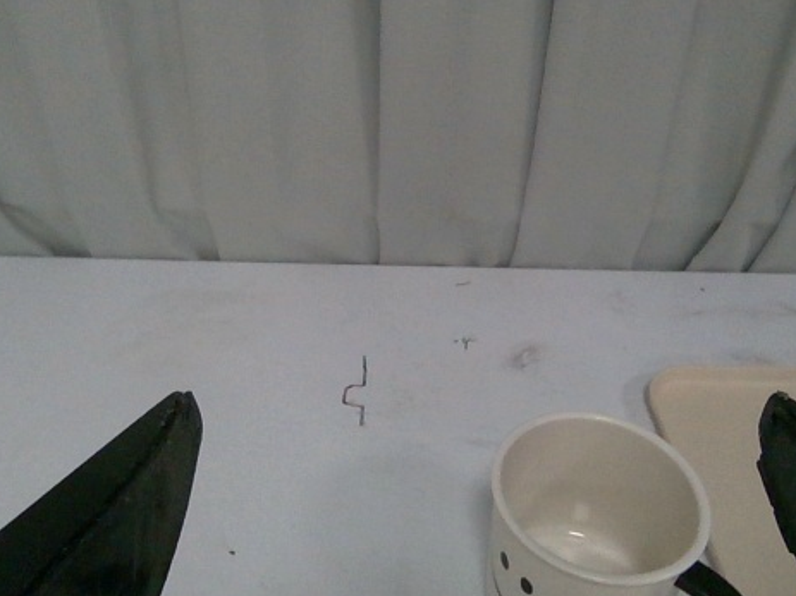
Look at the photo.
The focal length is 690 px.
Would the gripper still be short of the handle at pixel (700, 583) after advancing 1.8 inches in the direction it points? yes
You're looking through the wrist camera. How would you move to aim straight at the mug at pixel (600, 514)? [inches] right 3.9 inches, down 9.5 inches
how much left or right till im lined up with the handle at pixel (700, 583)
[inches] right 4.4 inches
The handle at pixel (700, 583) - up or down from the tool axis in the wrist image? down
